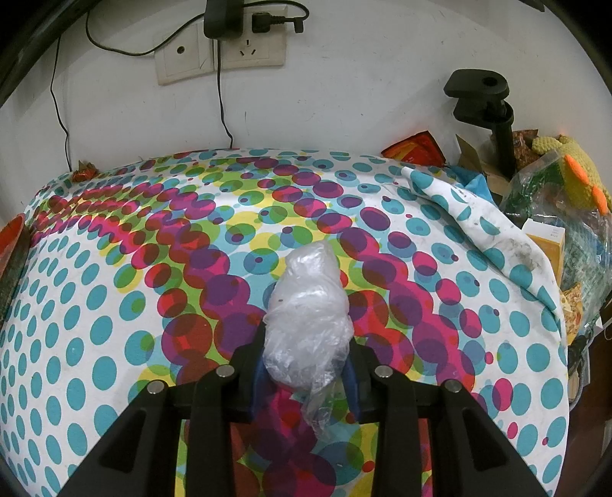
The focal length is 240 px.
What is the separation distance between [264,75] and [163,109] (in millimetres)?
152

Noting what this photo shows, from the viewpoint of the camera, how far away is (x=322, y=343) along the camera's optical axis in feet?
0.277

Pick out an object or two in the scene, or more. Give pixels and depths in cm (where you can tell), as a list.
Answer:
- dotted tablecloth (114, 305): 13.4 cm
- crumpled clear plastic bag (308, 317)
- red snack packet (417, 150): 26.2 cm
- yellow knitted toy (574, 164)
- black clamp post (493, 115)

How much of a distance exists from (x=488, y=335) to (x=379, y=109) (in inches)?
10.76

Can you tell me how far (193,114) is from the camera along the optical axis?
0.811 ft

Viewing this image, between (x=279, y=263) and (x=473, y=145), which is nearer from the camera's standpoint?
(x=279, y=263)

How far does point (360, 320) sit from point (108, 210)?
298 millimetres

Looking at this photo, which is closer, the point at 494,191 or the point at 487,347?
the point at 487,347

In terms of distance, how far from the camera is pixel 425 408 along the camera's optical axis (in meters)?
0.061

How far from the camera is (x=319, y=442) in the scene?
90mm

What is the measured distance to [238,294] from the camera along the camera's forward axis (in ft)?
0.478

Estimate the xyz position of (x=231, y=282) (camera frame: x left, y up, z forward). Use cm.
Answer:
(4.7, -1.2, 15.2)

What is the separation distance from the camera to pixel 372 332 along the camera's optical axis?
0.130 meters

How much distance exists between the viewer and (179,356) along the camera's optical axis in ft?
0.382

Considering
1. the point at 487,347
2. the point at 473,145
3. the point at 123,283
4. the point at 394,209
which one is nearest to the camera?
the point at 487,347

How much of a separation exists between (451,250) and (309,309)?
15.3cm

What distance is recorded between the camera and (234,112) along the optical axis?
25.0 centimetres

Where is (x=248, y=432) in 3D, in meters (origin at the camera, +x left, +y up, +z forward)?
(0.027, -0.084, 0.092)
